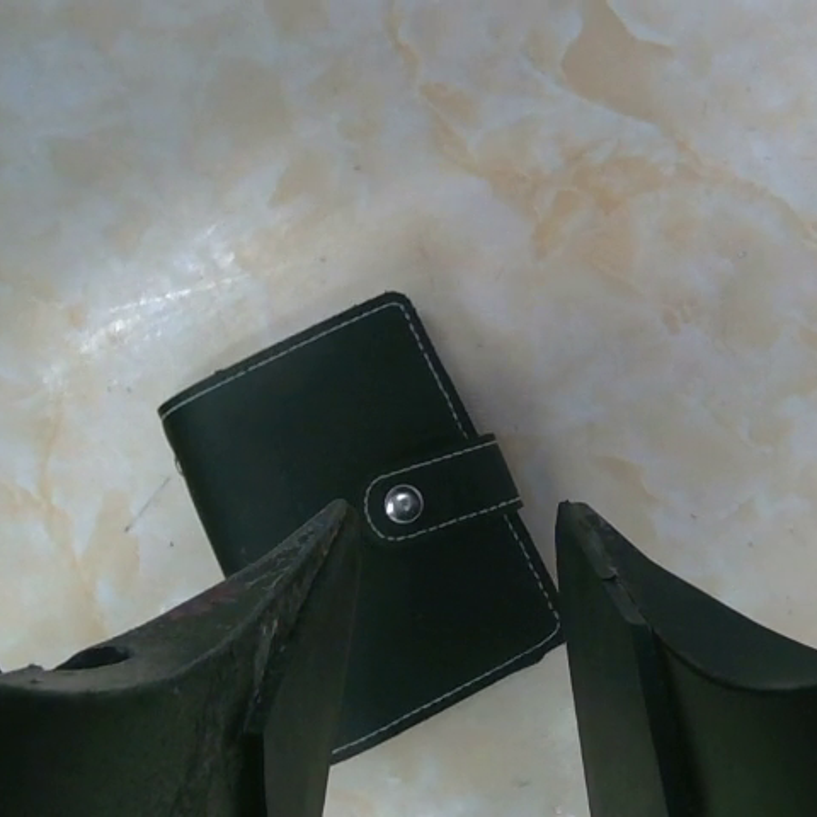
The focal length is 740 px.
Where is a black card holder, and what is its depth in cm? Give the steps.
Pixel: (332, 421)
Edge pixels: (279, 344), (457, 700)
Apparent span = sqrt((457 - 279)^2 + (700 - 344)^2) = 398 px
Actual span: about 10.4 cm
Distance = focal length * actual span / apparent span = 740 * 10.4 / 398 = 19.3 cm
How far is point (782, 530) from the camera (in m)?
0.212
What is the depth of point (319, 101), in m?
0.215
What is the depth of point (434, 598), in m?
0.190
